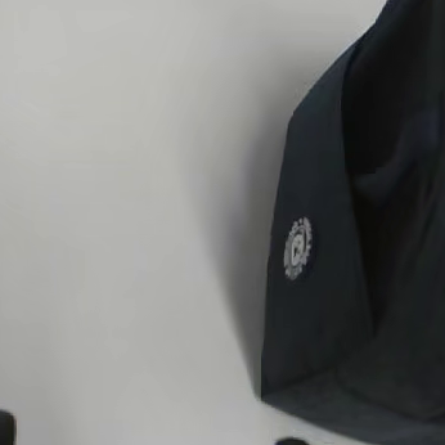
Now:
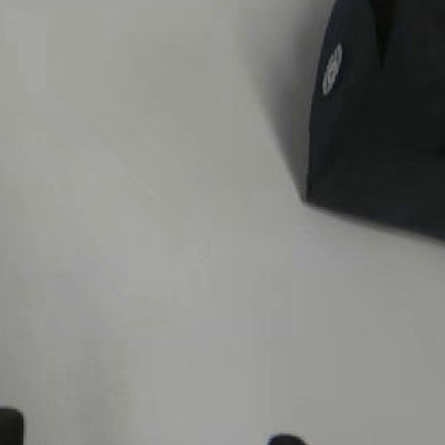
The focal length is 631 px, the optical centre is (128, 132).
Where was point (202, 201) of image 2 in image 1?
[142, 397]
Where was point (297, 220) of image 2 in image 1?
[252, 421]
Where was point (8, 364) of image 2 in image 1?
out of view
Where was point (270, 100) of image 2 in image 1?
[219, 247]
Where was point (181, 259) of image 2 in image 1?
out of view
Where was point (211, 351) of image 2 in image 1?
out of view
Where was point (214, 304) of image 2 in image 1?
out of view
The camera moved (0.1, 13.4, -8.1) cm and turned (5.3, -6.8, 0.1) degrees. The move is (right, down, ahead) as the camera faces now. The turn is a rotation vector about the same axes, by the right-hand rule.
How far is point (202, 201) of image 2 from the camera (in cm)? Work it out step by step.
In image 1: (142, 397)
Lens distortion: small
With the camera's turn undone = (142, 397) rotated by (-5.3, 6.8, -0.1) degrees = (220, 472)
Disparity in y = 472 - 201 = 271 px
Pixels from centre = 472 - 132 = 340 px
Depth = (focal length * move down - pixels from centre * move ahead) / disparity = (631 * 13.4 - 340 * (-8.1)) / 271 = (8455.4 - (-2754)) / 271 = 11209.4 / 271 = 41.4 cm
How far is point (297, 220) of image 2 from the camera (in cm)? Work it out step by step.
In image 1: (252, 421)
Lens distortion: small
With the camera's turn undone = (252, 421) rotated by (-5.3, 6.8, -0.1) degrees = (341, 506)
Disparity in y = 506 - 220 = 286 px
Pixels from centre = 506 - 132 = 374 px
Depth = (focal length * move down - pixels from centre * move ahead) / disparity = (631 * 13.4 - 374 * (-8.1)) / 286 = (8455.4 - (-3029.4)) / 286 = 11484.8 / 286 = 40.2 cm
